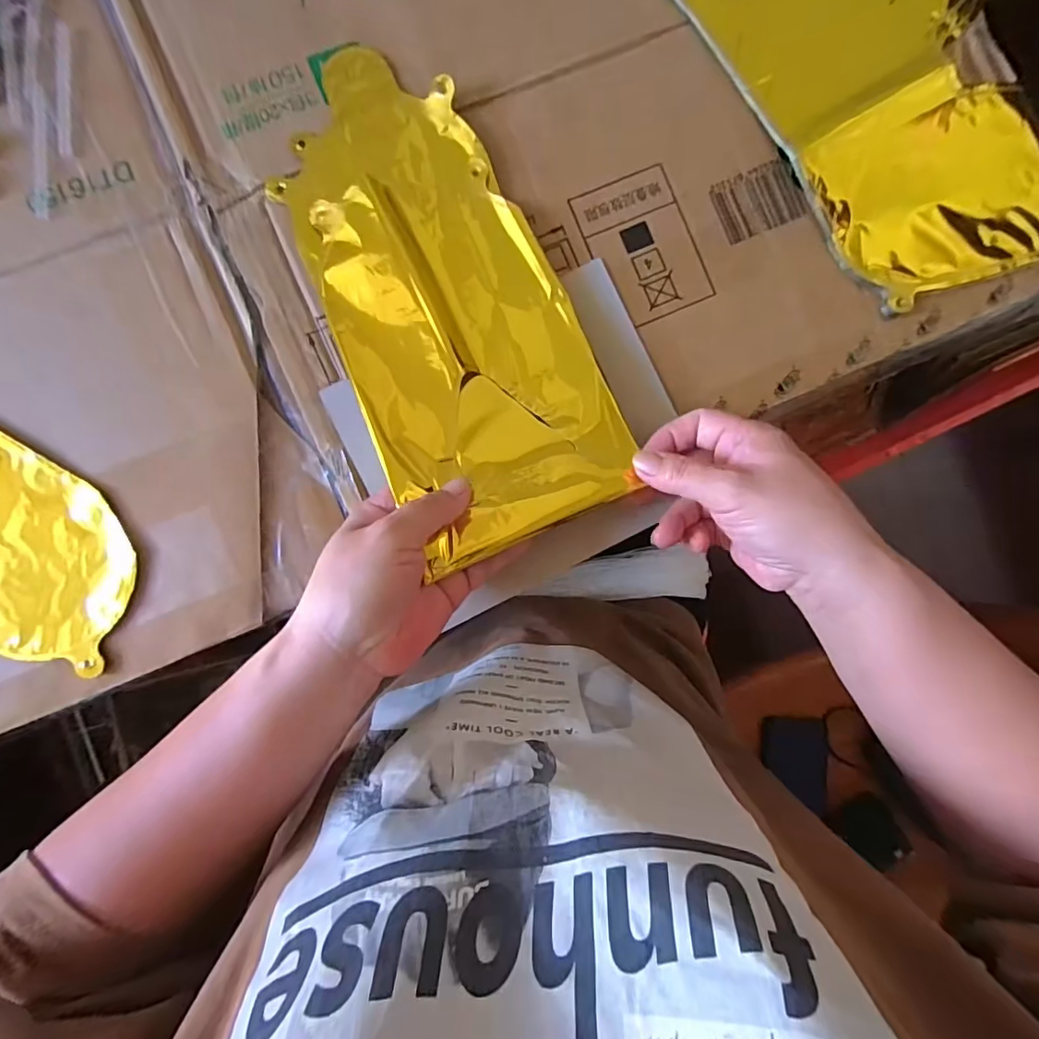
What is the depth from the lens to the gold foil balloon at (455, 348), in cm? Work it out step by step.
Edge pixels: (326, 60), (540, 532)
Physical size parallel to the image plane ≈ 30.2 cm
Apparent size = sqrt((540 - 326)^2 + (532 - 60)^2) = 518 px
Focal length ≈ 520 px
Distance = focal length * physical size / apparent size = 520 * 30.2 / 518 = 30.3 cm
